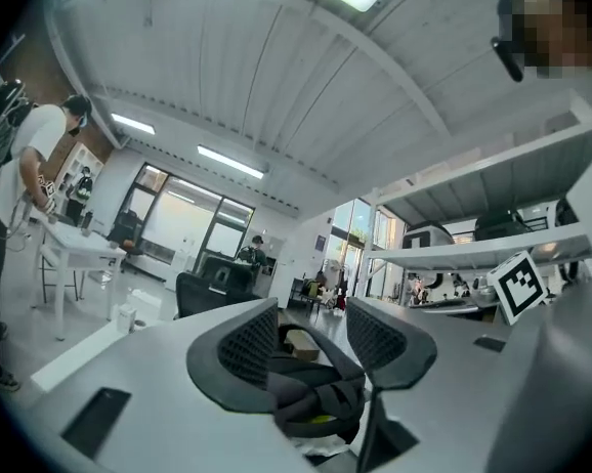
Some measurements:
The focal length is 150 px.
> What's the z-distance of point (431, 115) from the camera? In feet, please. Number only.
2.8
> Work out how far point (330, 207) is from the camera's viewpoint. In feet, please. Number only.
10.8
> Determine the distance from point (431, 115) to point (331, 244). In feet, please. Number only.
14.6
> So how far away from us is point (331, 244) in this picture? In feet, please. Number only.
16.7
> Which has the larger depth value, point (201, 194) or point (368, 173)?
point (201, 194)
